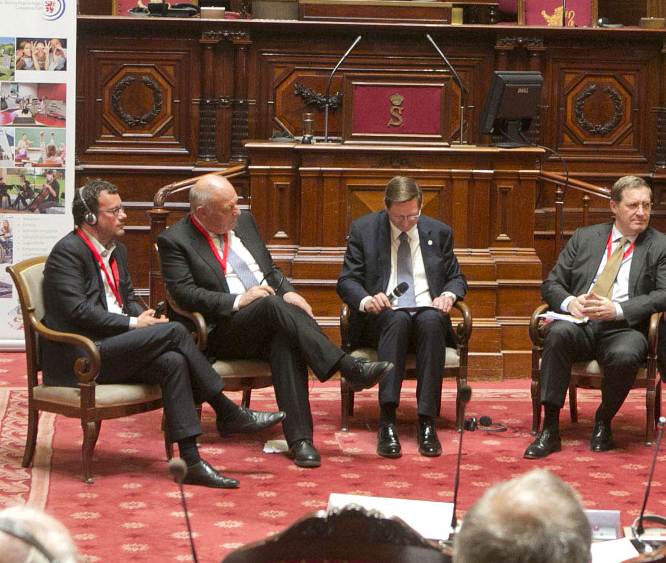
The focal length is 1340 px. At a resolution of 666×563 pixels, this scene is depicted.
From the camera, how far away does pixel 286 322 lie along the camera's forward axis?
5481 mm

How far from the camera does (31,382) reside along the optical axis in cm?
528

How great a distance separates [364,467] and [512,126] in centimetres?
266

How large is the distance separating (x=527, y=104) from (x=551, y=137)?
142 cm

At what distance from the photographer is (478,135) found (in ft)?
28.2

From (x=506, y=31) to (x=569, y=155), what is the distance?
0.89 meters

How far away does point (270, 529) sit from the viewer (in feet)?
14.7

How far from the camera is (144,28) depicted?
330 inches

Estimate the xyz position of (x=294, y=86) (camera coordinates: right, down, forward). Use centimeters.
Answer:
(-24, -122, 845)

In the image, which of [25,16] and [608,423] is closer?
[608,423]

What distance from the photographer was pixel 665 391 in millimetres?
6717

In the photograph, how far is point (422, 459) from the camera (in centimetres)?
547

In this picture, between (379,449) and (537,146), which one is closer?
(379,449)

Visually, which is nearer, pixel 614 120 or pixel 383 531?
pixel 383 531

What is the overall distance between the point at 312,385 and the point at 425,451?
5.01 ft

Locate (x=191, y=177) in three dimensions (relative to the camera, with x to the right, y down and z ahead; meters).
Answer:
(-0.86, -0.63, 8.26)

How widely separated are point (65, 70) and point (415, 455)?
324cm

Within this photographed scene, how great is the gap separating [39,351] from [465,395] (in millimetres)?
2107

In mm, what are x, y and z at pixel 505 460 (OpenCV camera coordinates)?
(709, 737, 5447)

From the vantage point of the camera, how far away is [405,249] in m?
5.98

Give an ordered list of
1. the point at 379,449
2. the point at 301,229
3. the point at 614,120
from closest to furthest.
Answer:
the point at 379,449, the point at 301,229, the point at 614,120

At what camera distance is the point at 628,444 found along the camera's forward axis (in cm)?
576

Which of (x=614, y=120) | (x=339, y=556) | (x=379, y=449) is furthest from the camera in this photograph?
(x=614, y=120)
